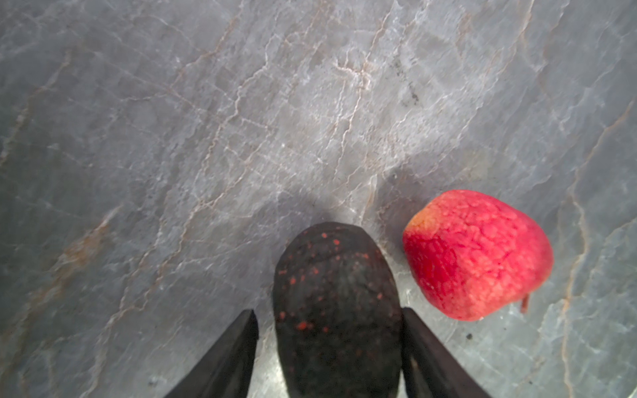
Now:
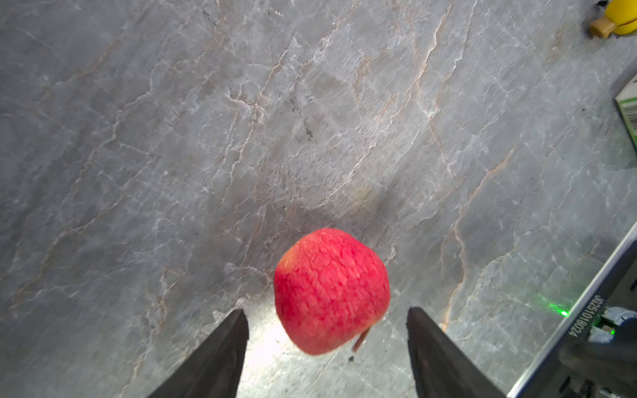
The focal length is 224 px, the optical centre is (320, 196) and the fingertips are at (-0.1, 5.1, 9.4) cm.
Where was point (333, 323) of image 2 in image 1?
[511, 278]
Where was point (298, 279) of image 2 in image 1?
[452, 236]
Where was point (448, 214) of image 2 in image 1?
[564, 177]
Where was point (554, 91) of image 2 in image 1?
out of view
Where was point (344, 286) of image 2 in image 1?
[516, 239]
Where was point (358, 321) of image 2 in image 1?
[538, 276]
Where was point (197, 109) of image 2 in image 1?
[309, 80]
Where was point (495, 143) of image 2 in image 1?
[612, 95]
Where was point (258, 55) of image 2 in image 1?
[362, 21]
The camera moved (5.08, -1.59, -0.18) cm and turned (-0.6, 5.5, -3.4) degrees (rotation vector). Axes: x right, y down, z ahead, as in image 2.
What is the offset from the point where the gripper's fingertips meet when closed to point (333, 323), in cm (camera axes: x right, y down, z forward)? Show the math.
In image 1: (511, 278)
Lens distortion: small
Corrected for the turn = (511, 278) rotated by (0.6, -5.5, 3.4) degrees = (471, 279)
Shift in x = 471 - 333 = 138 px
Pixels from centre = 471 - 320 = 151 px
Depth = (focal length · move right - pixels from centre · move ahead) / shift = (224 · 5.08 - 151 · (-0.18)) / 138 = (1137.92 - (-27.18)) / 138 = 1165.1 / 138 = 8.4 cm
Right of the camera ≈ 0.5 cm
Down from the camera ≈ 4.5 cm
From the fingertips = (right, down, depth) - fingertips = (0.5, 4.5, 8.4) - (-0.1, 5.1, 9.4) = (0.6, -0.6, -1.0) cm
Is that point where the fingertips would close? yes
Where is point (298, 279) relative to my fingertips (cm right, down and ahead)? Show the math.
In image 1: (452, 236)
Lens distortion: small
Corrected for the turn = (452, 236) rotated by (0.6, -5.5, 3.4) degrees = (422, 238)
Shift in x = 422 - 298 = 124 px
Pixels from centre = 422 - 320 = 102 px
Depth = (focal length · move right - pixels from centre · move ahead) / shift = (224 · 5.08 - 102 · (-0.18)) / 124 = (1137.92 - (-18.36)) / 124 = 1156.28 / 124 = 9.3 cm
Right of the camera ≈ -0.9 cm
Down from the camera ≈ 3.3 cm
From the fingertips = (right, down, depth) - fingertips = (-0.9, 3.3, 9.3) - (-0.1, 5.1, 9.4) = (-0.8, -1.8, -0.1) cm
Is that point where the fingertips would close? maybe
